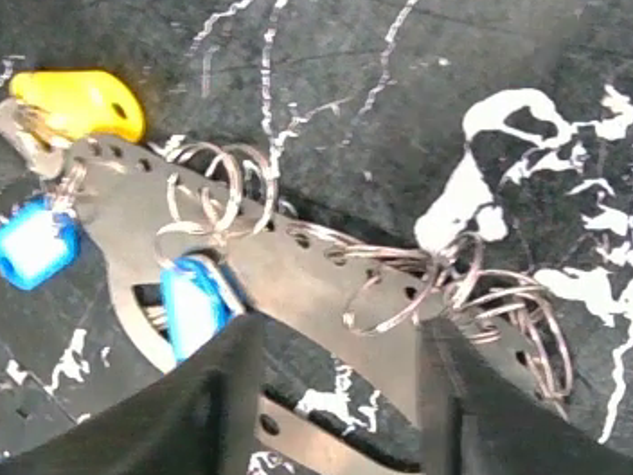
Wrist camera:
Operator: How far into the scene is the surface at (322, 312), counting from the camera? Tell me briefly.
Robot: 0.201 metres from the camera.
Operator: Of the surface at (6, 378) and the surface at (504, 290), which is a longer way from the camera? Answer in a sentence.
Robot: The surface at (6, 378) sits farther back.
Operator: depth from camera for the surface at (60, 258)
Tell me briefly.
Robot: 0.252 metres, roughly.
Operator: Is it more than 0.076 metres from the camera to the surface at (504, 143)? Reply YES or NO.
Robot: YES
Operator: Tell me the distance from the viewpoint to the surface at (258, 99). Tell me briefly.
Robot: Maybe 0.189 metres.
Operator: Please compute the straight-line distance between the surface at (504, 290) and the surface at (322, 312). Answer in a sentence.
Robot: It comes to 0.051 metres.
